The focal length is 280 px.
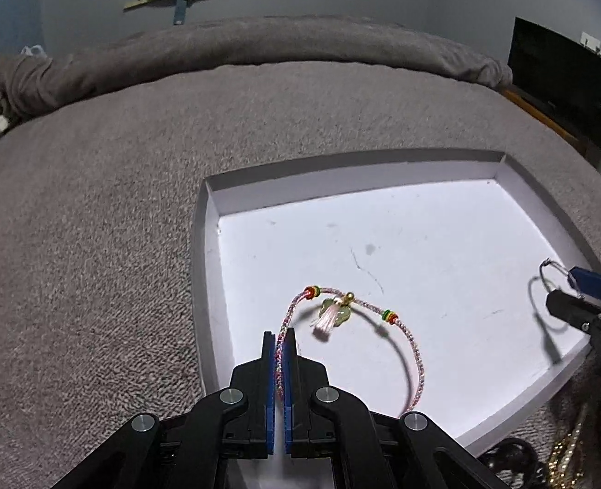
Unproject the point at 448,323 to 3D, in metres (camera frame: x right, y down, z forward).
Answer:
(0.086, 0.043, 0.143)

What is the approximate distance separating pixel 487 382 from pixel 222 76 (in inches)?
23.21

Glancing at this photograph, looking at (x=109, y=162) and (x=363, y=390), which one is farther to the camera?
(x=109, y=162)

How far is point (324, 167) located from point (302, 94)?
263 mm

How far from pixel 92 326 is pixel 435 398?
195 millimetres

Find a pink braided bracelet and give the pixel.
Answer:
(417, 358)

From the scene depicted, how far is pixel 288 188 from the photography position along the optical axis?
7.78 inches

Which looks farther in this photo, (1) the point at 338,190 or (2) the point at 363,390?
(1) the point at 338,190

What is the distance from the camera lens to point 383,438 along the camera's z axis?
2.57 inches

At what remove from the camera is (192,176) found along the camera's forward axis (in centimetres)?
23.1

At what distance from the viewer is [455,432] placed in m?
0.10

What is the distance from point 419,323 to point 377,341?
2.9cm

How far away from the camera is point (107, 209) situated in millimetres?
201

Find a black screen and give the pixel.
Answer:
[567,81]

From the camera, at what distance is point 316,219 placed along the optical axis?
0.20m

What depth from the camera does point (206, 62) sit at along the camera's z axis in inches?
20.31

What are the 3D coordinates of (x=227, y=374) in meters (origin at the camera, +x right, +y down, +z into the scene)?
(-0.032, 0.057, 0.112)

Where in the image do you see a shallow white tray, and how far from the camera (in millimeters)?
(211, 224), 174 millimeters

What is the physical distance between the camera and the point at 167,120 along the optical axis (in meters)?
0.33
